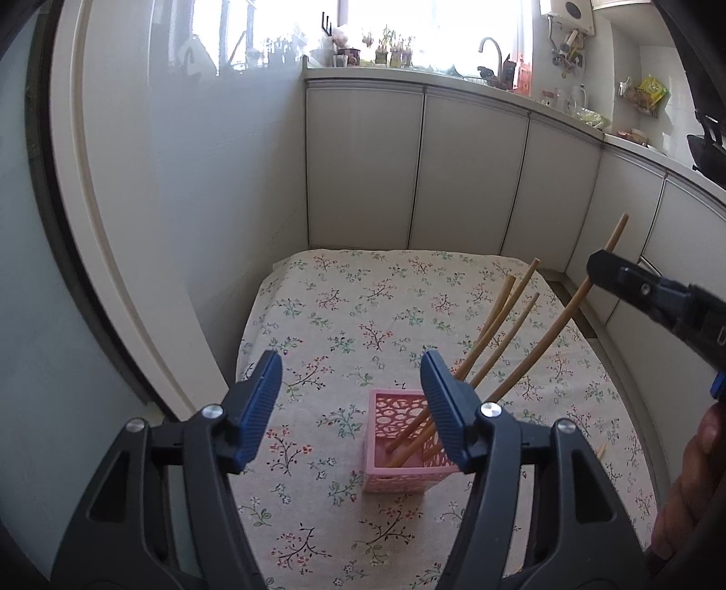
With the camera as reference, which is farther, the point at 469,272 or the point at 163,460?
the point at 469,272

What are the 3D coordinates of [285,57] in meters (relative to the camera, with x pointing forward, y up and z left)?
(0.545, 0.605, 0.171)

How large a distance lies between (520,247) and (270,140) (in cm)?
99.6

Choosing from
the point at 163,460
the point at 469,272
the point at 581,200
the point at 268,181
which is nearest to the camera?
the point at 163,460

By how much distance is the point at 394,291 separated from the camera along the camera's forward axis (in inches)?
19.42

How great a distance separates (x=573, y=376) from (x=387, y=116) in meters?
0.862

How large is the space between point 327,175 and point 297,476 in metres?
0.896

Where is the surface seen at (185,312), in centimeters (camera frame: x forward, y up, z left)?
(19.2, -2.1, 12.9)

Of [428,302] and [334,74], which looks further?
[334,74]

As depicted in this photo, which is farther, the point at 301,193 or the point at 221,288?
the point at 301,193

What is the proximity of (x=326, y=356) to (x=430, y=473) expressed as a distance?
231mm

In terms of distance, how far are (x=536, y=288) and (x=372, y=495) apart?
1.712 ft

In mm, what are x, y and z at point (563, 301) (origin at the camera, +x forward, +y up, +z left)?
(955, -70, -923)

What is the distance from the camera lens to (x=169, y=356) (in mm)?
167

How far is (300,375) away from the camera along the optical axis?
34.2 centimetres

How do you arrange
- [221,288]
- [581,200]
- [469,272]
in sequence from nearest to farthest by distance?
[221,288] < [469,272] < [581,200]

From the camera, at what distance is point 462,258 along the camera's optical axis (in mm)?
577

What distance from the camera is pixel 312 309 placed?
1.463 ft

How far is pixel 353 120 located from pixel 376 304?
0.659 m

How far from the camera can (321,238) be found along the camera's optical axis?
3.494 ft

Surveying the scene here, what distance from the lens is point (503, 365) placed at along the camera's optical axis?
0.361 m

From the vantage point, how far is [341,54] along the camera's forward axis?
102.2 cm

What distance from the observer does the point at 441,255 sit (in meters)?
0.584
